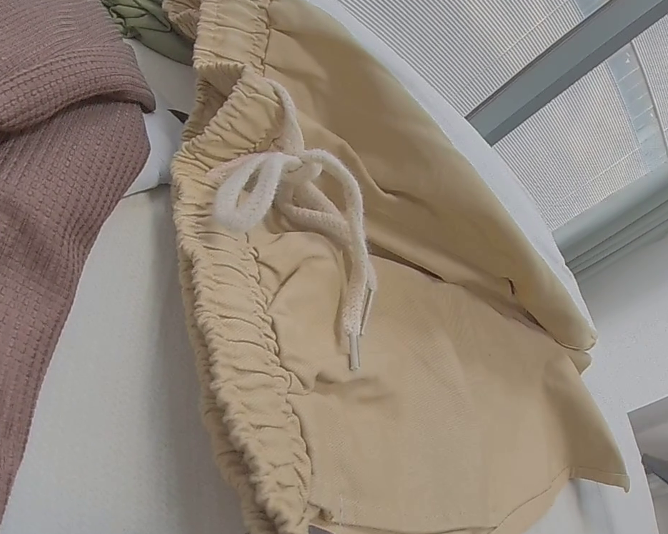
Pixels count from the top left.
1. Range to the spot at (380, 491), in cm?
11.4 centimetres
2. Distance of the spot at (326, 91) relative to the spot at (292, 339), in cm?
10.2 centimetres
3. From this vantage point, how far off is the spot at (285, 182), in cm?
13.7 centimetres
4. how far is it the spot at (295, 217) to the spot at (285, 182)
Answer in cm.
1.4 centimetres
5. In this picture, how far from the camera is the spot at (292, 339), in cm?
11.5 centimetres
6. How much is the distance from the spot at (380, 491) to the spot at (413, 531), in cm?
2.4 centimetres
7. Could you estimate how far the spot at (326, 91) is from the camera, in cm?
14.9 centimetres
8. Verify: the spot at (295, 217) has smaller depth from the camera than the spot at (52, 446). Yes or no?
no
